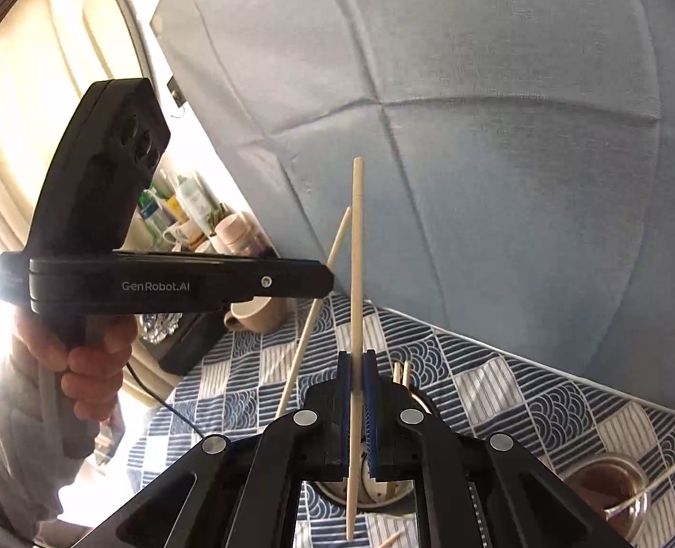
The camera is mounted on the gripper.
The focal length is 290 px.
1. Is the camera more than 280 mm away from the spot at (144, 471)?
Yes
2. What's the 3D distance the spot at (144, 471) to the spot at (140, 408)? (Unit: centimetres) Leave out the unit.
77.8
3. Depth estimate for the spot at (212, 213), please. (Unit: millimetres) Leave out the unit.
627
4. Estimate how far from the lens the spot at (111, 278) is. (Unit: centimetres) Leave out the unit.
7.3
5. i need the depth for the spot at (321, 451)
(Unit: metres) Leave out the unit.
0.069
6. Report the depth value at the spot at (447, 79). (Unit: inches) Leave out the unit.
6.1
